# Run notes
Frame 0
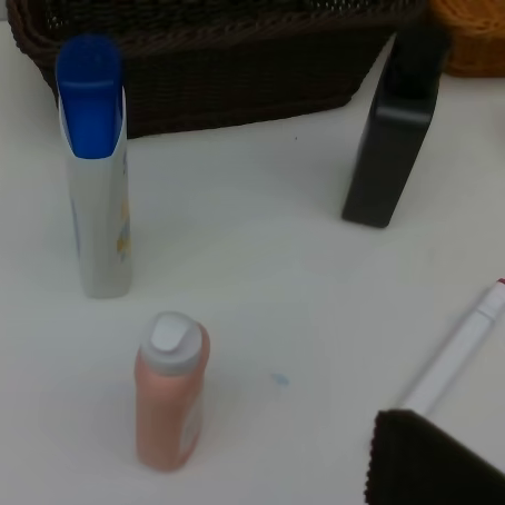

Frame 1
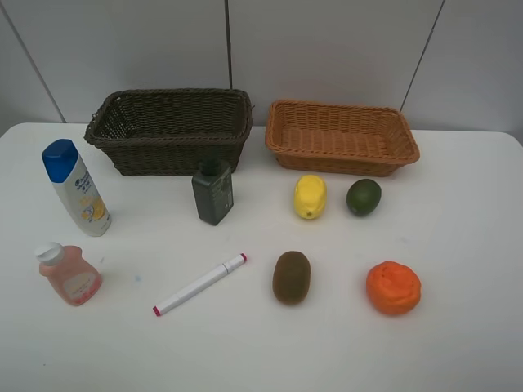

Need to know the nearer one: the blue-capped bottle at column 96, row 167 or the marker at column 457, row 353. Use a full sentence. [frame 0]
In the depth comparison of the blue-capped bottle at column 96, row 167 and the marker at column 457, row 353, the closer one is the blue-capped bottle.
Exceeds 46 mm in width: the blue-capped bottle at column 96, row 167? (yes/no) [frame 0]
no
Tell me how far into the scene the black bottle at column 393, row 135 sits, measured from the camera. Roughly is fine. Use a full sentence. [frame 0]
Relative to the camera, the black bottle at column 393, row 135 sits at a depth of 416 mm.
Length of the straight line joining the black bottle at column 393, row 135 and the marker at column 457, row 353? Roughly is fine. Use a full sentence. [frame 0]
The direct distance between the black bottle at column 393, row 135 and the marker at column 457, row 353 works out to 142 mm.
